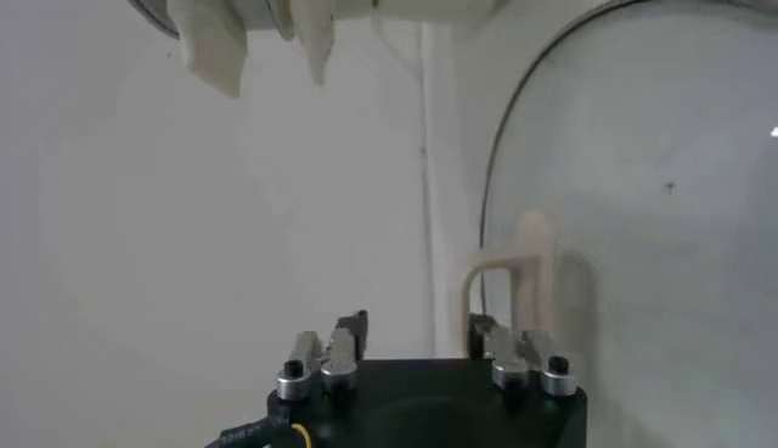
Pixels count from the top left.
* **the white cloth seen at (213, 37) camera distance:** 8.2 in
